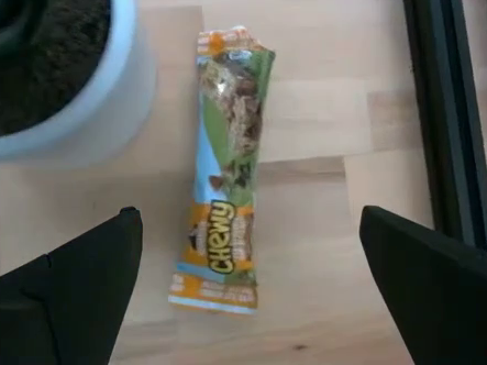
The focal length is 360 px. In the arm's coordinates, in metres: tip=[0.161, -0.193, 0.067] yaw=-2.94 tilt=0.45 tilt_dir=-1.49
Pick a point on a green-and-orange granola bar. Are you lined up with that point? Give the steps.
Green-and-orange granola bar: at (224, 217)
Spot straight below the gripper: (242, 216)
Error right in the image ≈ -0.008 m
Error up in the image ≈ 0.001 m
Image right, in the arm's axes = (cos(yaw), sin(yaw)) = (cos(-2.94), sin(-2.94)) = (-0.980, -0.200)
Image up, in the arm's axes = (-sin(yaw), cos(yaw)) = (0.200, -0.980)
Move = error right * image right + error up * image up = -0.008 * (-0.980, -0.200) + 0.001 * (0.200, -0.980) = (0.008, 0.001) m
New position = tip + move = (0.161, -0.193) + (0.008, 0.001) = (0.169, -0.192) m
Length of the move = sqrt(0.008^2 + 0.001^2) = 0.008 m
Lined up (within 0.02 m)? 0.008 < 0.02, so yes
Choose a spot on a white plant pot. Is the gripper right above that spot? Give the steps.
White plant pot: at (22, 79)
Spot straight below the gripper: (242, 216)
Error right in the image ≈ -0.075 m
Error up in the image ≈ 0.046 m
Image right, in the arm's axes = (cos(yaw), sin(yaw)) = (cos(-2.94), sin(-2.94)) = (-0.980, -0.200)
Image up, in the arm's axes = (-sin(yaw), cos(yaw)) = (0.200, -0.980)
Move = error right * image right + error up * image up = -0.075 * (-0.980, -0.200) + 0.046 * (0.200, -0.980) = (0.083, -0.030) m
New position = tip + move = (0.161, -0.193) + (0.083, -0.030) = (0.244, -0.223) m
Length of the move = sqrt(0.083^2 + (-0.030)^2) = 0.088 m
Lined up (within 0.02 m)? 0.088 >= 0.02, so no
